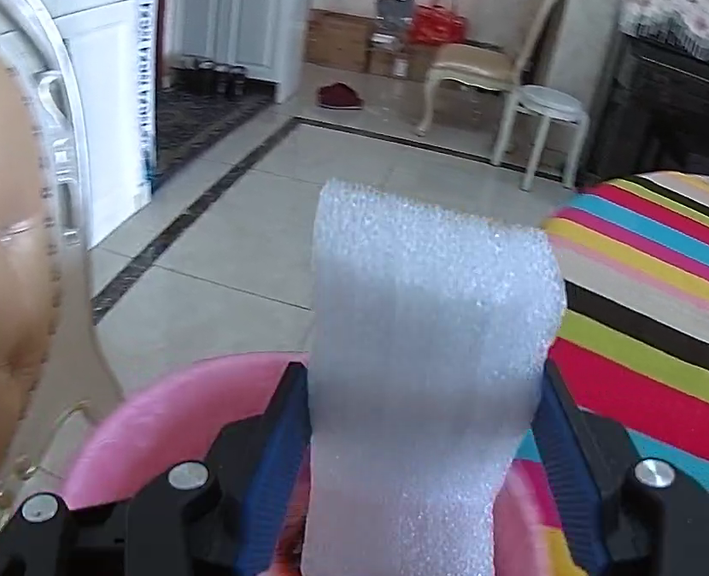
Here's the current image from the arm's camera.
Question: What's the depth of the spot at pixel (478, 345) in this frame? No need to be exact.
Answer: ~4 in

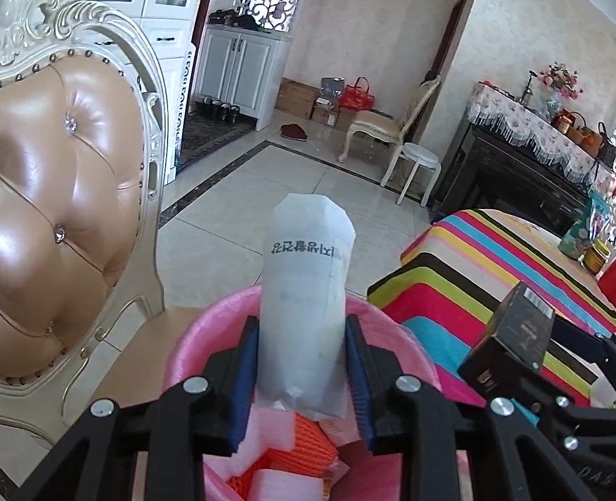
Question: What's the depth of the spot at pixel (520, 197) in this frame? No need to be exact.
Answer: ~90 in

